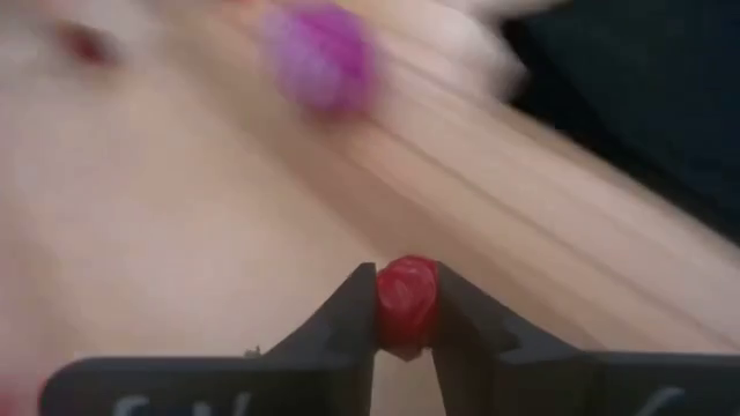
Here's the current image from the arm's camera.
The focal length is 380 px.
Which is closer: the spot at pixel 582,366, the spot at pixel 283,257?
Options: the spot at pixel 582,366 | the spot at pixel 283,257
-> the spot at pixel 582,366
Which is closer: the spot at pixel 671,208, the spot at pixel 212,67?
Options: the spot at pixel 212,67 | the spot at pixel 671,208
-> the spot at pixel 671,208
Which is closer: the spot at pixel 510,236, the spot at pixel 310,325?
Options: the spot at pixel 310,325 | the spot at pixel 510,236
-> the spot at pixel 310,325
In this picture, how far from the camera is the spot at pixel 322,316?
Options: 5 centimeters | 7 centimeters | 11 centimeters
-> 7 centimeters
dist the spot at pixel 212,67 to the spot at pixel 582,366?
Options: 27 centimeters | 19 centimeters | 13 centimeters
-> 27 centimeters
Using depth, how far is the spot at pixel 310,325 from the spot at pixel 283,257?
Options: 37 centimeters | 6 centimeters | 20 centimeters | 10 centimeters
-> 10 centimeters
